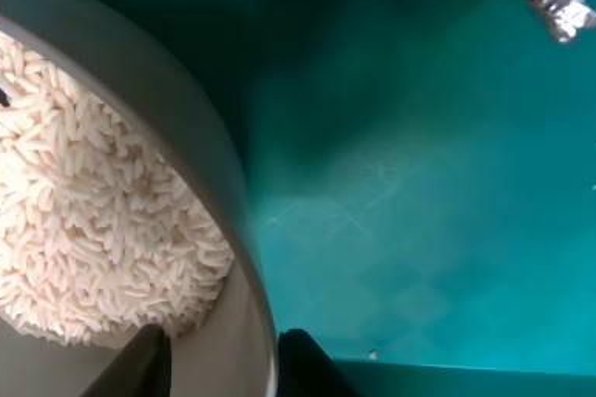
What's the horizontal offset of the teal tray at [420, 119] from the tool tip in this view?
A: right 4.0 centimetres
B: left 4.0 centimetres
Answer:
A
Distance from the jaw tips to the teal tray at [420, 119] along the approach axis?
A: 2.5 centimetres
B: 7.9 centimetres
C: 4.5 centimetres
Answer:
A
